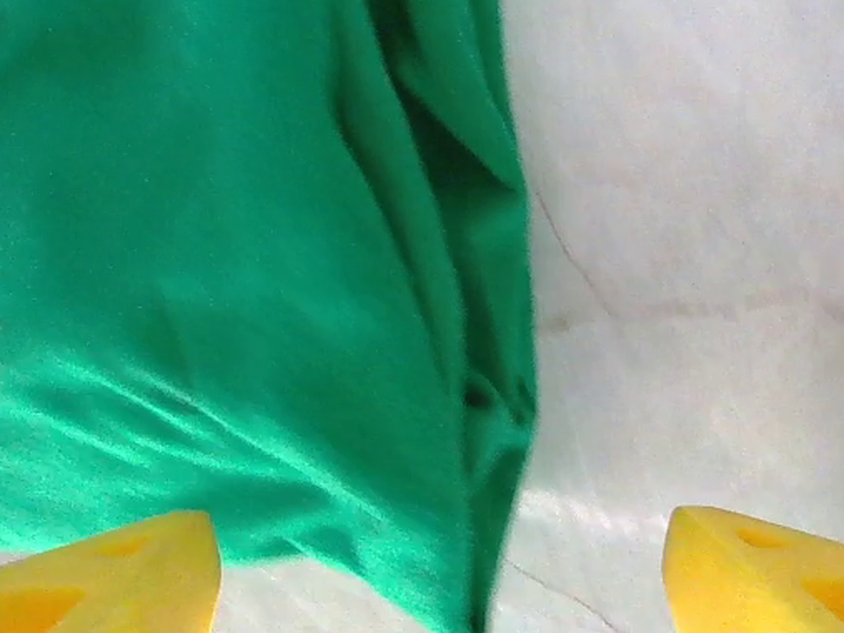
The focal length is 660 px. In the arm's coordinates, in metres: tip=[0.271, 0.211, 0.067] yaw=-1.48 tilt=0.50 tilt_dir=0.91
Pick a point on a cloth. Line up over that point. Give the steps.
Cloth: at (215, 262)
Where the gripper would land: (474, 499)
Error right in the image ≈ -0.037 m
Error up in the image ≈ 0.039 m
Image right, in the arm's axes = (cos(yaw), sin(yaw)) = (cos(-1.48), sin(-1.48)) = (0.091, -0.996)
Image up, in the arm's axes = (-sin(yaw), cos(yaw)) = (0.996, 0.091)
Move = error right × image right + error up × image up = -0.037 × (0.091, -0.996) + 0.039 × (0.996, 0.091) = (0.035, 0.040) m
Goal = tip + move = (0.271, 0.211) + (0.035, 0.040) = (0.306, 0.251) m
Distance to move = √(0.035² + 0.040²) = 0.053 m
Lined up to begin with (within 0.02 m)? 0.053 ≥ 0.02, so no
